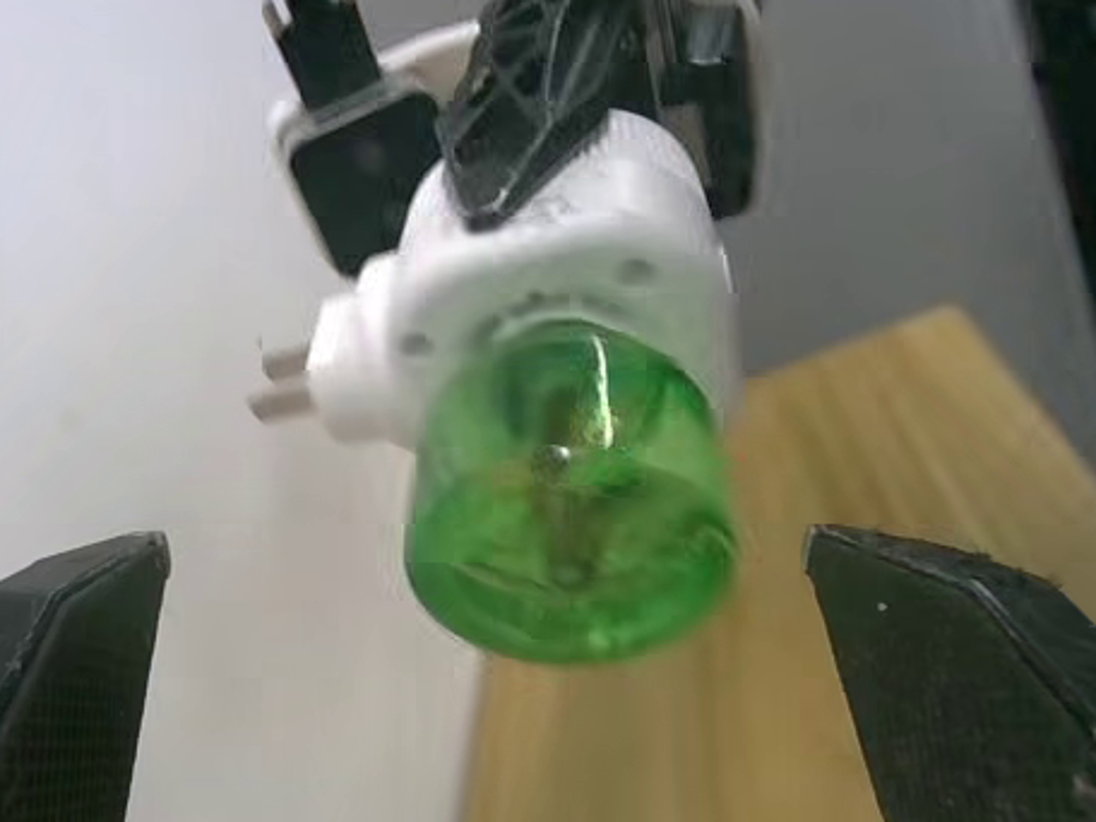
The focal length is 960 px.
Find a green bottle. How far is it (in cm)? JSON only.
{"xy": [563, 580], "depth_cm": 14.1}
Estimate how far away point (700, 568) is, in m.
0.14
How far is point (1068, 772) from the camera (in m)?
0.06
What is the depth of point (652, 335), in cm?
14.5
